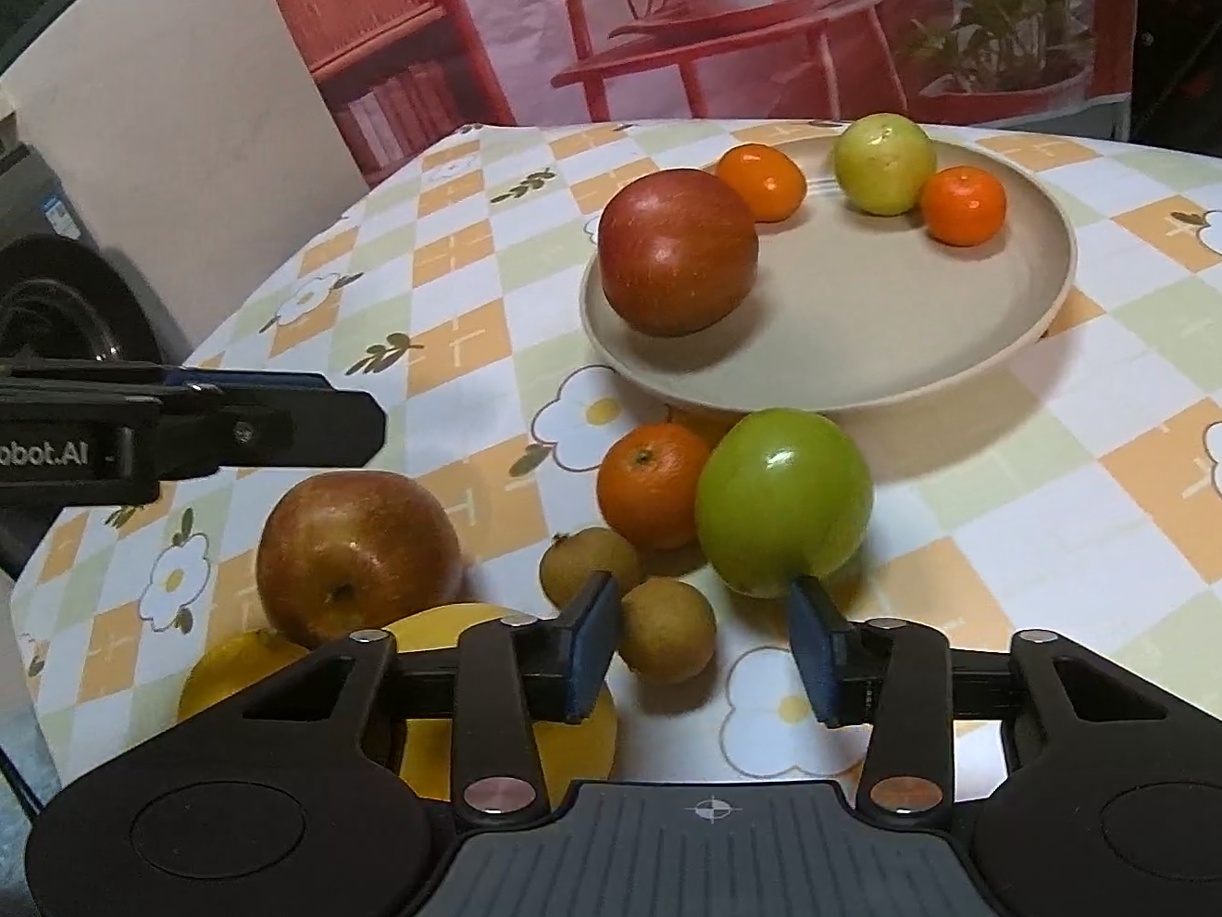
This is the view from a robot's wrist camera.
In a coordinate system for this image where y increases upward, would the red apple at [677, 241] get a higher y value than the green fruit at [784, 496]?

yes

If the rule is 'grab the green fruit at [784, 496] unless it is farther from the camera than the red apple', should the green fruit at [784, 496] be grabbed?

yes

